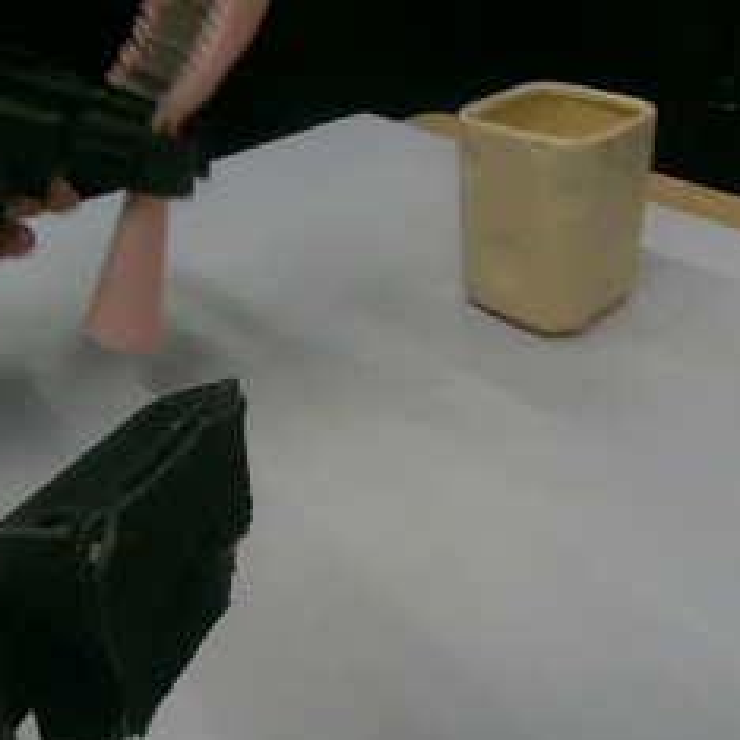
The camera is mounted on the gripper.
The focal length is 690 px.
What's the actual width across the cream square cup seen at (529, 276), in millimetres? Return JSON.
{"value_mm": 96}
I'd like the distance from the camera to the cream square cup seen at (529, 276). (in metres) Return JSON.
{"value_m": 0.353}
